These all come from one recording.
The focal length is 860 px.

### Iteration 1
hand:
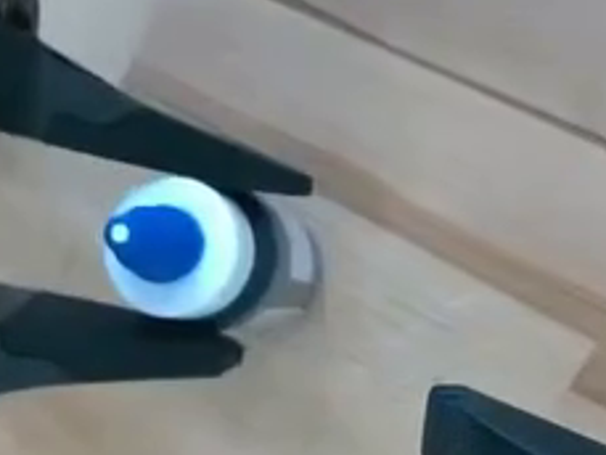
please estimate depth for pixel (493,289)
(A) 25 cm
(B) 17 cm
A

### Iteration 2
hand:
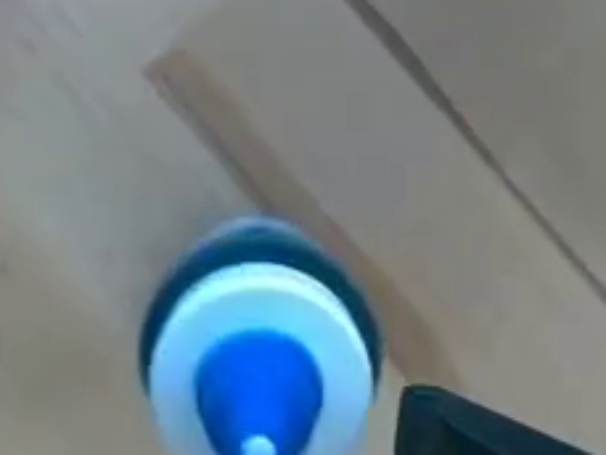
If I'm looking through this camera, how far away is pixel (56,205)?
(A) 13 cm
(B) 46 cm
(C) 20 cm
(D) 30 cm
C
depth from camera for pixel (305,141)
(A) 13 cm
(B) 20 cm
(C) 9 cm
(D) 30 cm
B

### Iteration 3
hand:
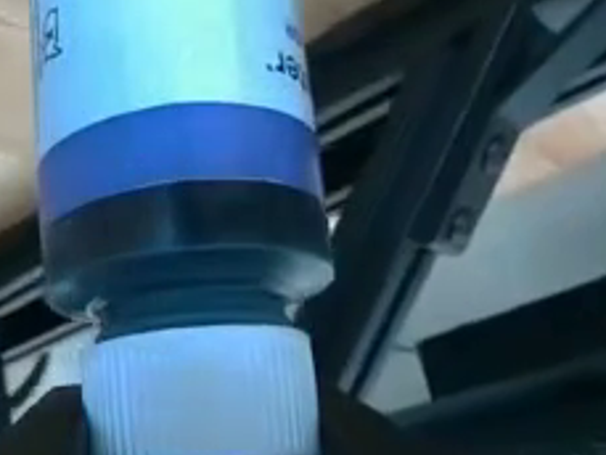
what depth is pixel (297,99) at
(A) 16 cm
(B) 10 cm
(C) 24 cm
B
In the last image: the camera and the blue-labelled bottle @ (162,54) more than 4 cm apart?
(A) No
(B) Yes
B
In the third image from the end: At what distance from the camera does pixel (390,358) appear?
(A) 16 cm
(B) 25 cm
B
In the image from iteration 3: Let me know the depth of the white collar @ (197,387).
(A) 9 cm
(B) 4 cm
A
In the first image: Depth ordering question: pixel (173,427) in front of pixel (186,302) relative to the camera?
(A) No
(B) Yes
A
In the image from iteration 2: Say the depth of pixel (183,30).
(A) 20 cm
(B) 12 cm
A
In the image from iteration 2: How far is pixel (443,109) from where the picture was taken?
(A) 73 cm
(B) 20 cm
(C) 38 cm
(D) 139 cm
B
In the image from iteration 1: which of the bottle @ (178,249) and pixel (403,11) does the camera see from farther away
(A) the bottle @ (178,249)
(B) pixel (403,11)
B
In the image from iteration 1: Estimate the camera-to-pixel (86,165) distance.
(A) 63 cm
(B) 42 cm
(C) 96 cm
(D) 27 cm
D
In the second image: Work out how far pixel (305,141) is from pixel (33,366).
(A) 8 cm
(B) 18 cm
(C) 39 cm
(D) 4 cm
A
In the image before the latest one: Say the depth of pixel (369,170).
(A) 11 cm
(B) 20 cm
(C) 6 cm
B
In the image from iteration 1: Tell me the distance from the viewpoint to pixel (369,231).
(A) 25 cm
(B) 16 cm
A
